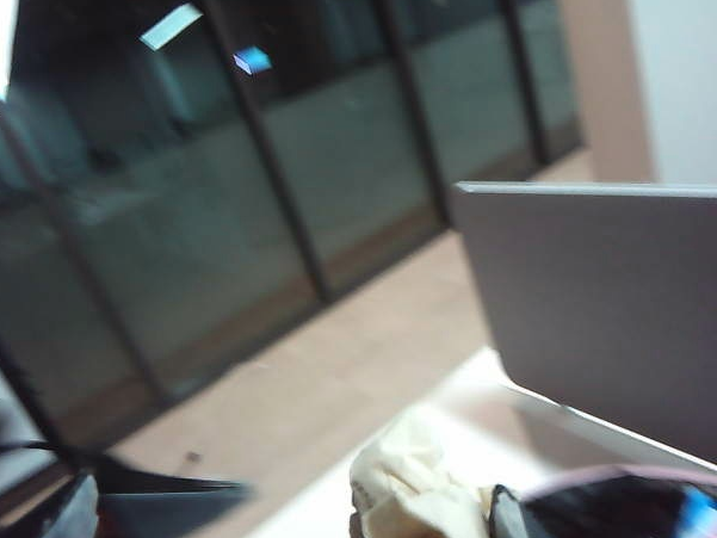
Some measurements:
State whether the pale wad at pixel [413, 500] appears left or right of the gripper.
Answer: right
